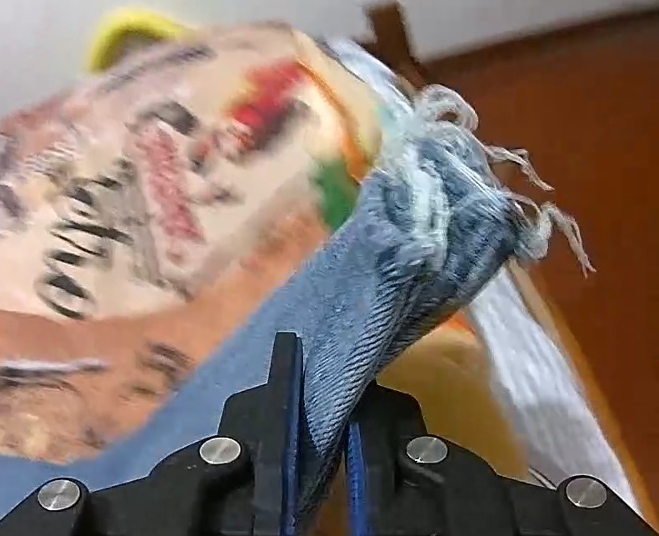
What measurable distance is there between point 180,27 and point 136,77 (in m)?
0.828

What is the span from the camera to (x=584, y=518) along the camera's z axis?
0.065 meters

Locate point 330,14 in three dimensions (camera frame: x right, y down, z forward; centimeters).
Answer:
(0.7, -77.2, 144.6)

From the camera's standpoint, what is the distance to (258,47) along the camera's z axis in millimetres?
671

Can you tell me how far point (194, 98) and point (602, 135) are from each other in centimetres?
106.9

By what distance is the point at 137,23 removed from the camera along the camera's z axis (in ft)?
4.398

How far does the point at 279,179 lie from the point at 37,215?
0.306 meters

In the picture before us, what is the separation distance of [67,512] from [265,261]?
336mm

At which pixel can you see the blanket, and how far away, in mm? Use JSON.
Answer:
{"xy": [129, 207], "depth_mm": 539}

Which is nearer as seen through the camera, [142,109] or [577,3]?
[142,109]

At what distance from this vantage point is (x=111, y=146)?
0.649 meters

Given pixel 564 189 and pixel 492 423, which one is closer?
pixel 492 423

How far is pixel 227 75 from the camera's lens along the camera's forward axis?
61.8 cm

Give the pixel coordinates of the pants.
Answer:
(412, 241)

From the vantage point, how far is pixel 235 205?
1.539 ft

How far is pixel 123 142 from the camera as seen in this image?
25.24 inches

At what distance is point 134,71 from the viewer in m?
0.709

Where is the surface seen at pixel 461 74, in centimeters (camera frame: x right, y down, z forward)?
(43.6, -62.5, 156.8)

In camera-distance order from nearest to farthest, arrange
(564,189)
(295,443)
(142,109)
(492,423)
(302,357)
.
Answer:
1. (295,443)
2. (302,357)
3. (492,423)
4. (142,109)
5. (564,189)
